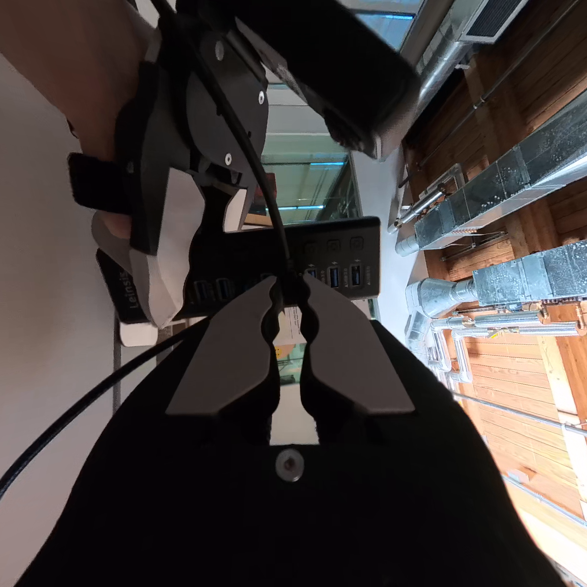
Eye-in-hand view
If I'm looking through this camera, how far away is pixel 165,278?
129 mm.

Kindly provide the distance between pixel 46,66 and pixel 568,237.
2985 mm.

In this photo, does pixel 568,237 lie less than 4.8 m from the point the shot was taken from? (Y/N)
Y.

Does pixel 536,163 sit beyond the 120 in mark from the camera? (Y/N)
N.

